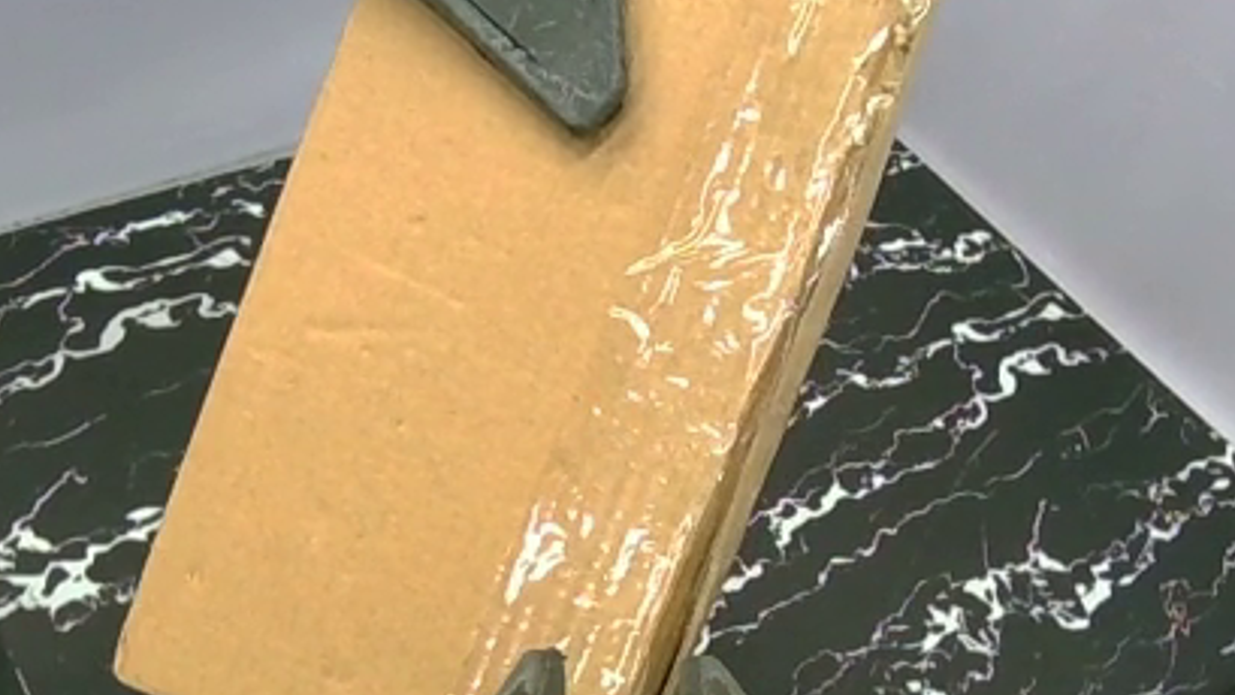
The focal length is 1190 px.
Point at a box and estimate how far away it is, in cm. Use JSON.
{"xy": [520, 345], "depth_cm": 20.3}
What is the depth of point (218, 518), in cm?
21.1
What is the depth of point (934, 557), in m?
0.682
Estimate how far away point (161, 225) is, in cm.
72.9
